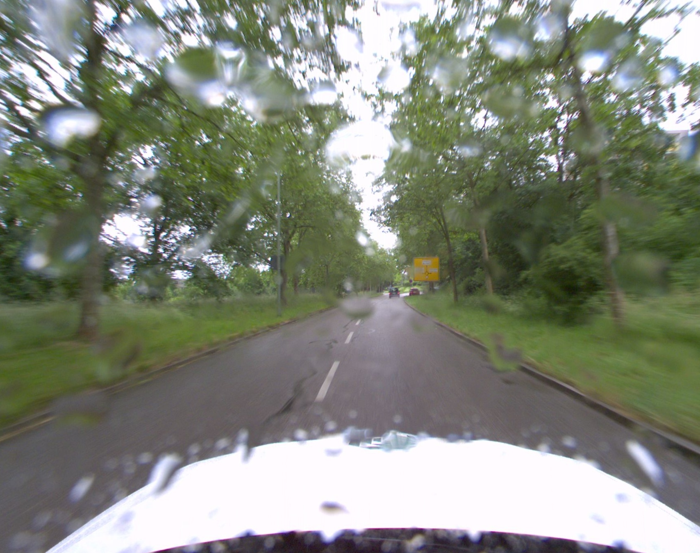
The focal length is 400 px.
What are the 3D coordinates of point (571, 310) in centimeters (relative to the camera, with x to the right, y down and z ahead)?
(684, 104, 1175)

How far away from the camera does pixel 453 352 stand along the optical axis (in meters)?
9.55

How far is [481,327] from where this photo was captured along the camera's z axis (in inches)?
499

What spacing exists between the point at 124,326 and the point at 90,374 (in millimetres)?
6903

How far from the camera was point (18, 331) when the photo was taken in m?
9.56

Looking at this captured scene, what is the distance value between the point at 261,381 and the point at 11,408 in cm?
325

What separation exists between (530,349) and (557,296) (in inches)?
310

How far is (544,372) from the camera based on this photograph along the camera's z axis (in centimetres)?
663

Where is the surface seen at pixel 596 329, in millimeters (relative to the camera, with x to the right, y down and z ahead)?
(5698, 1215, 8755)

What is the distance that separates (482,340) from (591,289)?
3887 millimetres

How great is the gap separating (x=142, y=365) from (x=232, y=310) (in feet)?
47.5

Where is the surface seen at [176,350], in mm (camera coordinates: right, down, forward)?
(-3975, 1700, 9519)

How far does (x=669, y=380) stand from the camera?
4.92m

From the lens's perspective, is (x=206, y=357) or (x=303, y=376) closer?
(x=303, y=376)

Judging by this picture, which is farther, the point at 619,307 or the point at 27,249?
the point at 27,249

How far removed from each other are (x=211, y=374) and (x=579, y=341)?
7.64 m

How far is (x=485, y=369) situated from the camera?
753 cm

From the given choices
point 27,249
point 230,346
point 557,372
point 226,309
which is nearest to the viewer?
point 557,372

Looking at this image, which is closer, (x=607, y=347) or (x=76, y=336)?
(x=607, y=347)

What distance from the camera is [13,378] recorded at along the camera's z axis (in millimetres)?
6812

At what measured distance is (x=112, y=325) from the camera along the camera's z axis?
1245 cm

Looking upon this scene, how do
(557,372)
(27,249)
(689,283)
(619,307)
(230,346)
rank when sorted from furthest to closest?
(27,249)
(230,346)
(689,283)
(619,307)
(557,372)

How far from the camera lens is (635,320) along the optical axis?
778cm
